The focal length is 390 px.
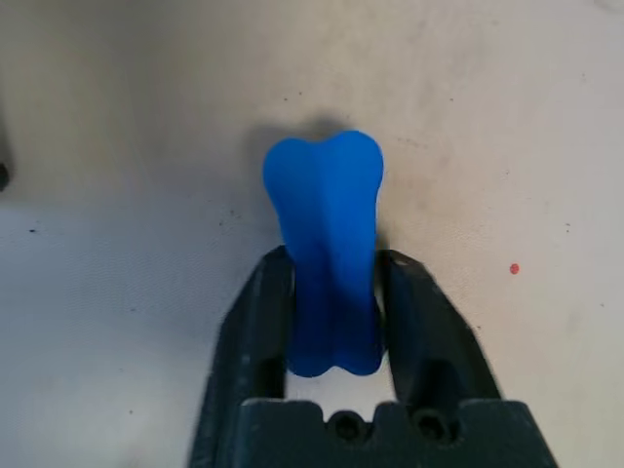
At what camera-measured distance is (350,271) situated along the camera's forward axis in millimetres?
101

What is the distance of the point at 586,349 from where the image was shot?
5.08 inches

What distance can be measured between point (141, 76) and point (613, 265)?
0.162m

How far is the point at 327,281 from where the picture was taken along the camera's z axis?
0.101m

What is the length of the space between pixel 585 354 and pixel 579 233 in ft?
0.141

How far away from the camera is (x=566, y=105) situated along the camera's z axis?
4.45 inches

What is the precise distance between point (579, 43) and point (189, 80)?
0.379 ft

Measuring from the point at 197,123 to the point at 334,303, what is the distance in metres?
0.071

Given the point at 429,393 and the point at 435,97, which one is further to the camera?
the point at 435,97

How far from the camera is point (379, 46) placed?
0.372 feet

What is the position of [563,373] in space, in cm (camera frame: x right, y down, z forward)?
(8.9, 4.9, 13.1)

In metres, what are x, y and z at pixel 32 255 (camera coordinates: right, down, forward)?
(-0.098, 0.008, 0.136)

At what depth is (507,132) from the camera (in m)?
0.116

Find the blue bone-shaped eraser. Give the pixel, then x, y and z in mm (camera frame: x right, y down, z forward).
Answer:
(327, 245), at (5, 3, 99)

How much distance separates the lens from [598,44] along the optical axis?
0.357 ft

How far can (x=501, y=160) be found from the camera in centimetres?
11.8

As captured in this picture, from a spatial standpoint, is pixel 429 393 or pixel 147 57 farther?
pixel 147 57

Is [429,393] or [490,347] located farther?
[490,347]
